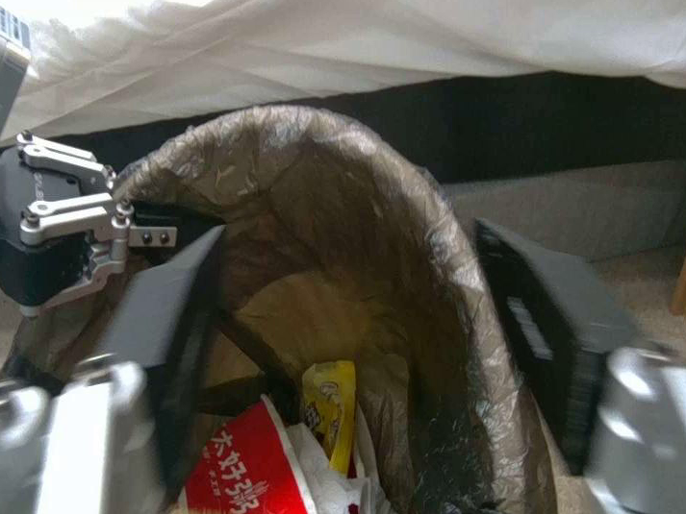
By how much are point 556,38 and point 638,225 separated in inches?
15.79

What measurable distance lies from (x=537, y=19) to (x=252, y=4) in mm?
346

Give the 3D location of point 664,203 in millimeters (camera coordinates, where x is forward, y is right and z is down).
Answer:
(836, 553, -70)

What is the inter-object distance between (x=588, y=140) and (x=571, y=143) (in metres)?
0.026

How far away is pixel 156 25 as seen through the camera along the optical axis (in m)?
0.536

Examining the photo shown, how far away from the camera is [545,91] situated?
2.263 feet

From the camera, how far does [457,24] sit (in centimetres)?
58.4

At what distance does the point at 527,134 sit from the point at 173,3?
0.526 metres

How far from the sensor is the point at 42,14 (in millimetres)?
553

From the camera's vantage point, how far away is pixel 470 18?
0.579 metres

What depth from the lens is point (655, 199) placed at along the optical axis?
2.728ft

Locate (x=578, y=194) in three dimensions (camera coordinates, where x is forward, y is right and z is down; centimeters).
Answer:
(81.0, 39.6, -7.9)

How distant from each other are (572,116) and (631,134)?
0.102 m

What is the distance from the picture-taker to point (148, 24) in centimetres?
53.6

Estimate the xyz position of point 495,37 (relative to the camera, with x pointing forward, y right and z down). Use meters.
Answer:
(0.596, 0.192, -0.207)

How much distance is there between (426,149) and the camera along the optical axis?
74.0cm

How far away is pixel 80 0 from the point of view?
21.15 inches
